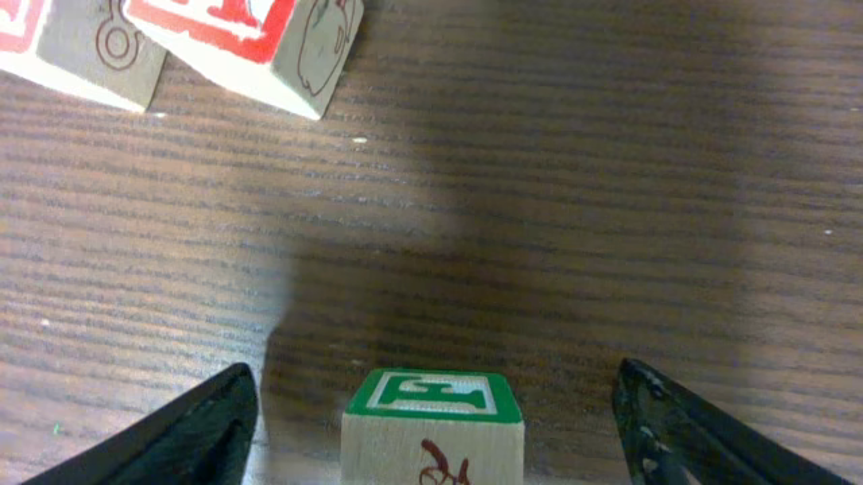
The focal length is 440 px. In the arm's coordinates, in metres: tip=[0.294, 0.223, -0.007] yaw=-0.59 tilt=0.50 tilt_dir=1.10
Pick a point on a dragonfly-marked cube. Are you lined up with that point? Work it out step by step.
Dragonfly-marked cube: pixel (433, 425)
Where the gripper would land: (426, 401)
Offset right in the image ≈ 0.003 m
Offset up in the image ≈ 0.003 m
Image right, in the arm's axes = (cos(yaw), sin(yaw)) = (cos(-0.59), sin(-0.59)) = (0.831, -0.556)
Image up, in the arm's axes = (-sin(yaw), cos(yaw)) = (0.556, 0.831)
Move = offset right * image right + offset up * image up = 0.003 * (0.831, -0.556) + 0.003 * (0.556, 0.831) = (0.004, 0.001) m
Goal = tip + move = (0.294, 0.223) + (0.004, 0.001) = (0.298, 0.224) m
Distance to move = sqrt(0.004^2 + 0.001^2) = 0.004 m
Lined up (within 0.02 m)? 0.004 < 0.02, so yes
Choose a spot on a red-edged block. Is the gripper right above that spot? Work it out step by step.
Red-edged block: pixel (73, 46)
Where the gripper would land: (426, 401)
Offset right in the image ≈ -0.071 m
Offset up in the image ≈ 0.073 m
Image right, in the arm's axes = (cos(yaw), sin(yaw)) = (cos(-0.59), sin(-0.59)) = (0.831, -0.556)
Image up, in the arm's axes = (-sin(yaw), cos(yaw)) = (0.556, 0.831)
Move = offset right * image right + offset up * image up = -0.071 * (0.831, -0.556) + 0.073 * (0.556, 0.831) = (-0.018, 0.100) m
Goal = tip + move = (0.294, 0.223) + (-0.018, 0.100) = (0.276, 0.323) m
Distance to move = sqrt((-0.018)^2 + 0.100^2) = 0.102 m
Lined up (within 0.02 m)? 0.102 >= 0.02, so no
